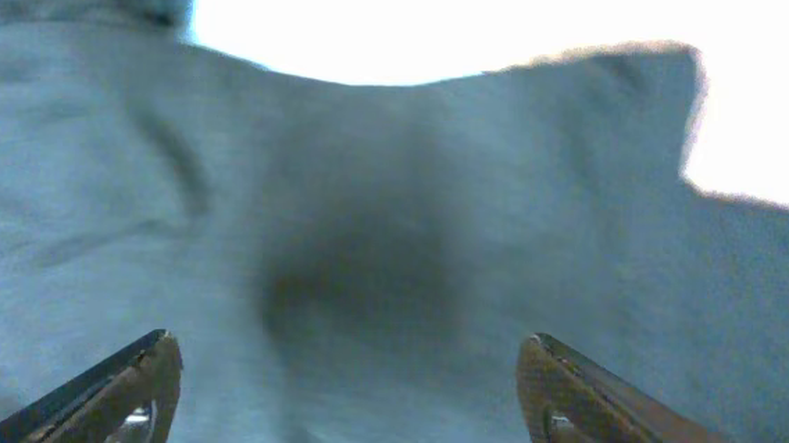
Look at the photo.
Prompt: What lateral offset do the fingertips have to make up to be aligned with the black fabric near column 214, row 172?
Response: Left by 5.3 centimetres

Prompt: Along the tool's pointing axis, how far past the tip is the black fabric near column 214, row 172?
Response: About 9.3 centimetres

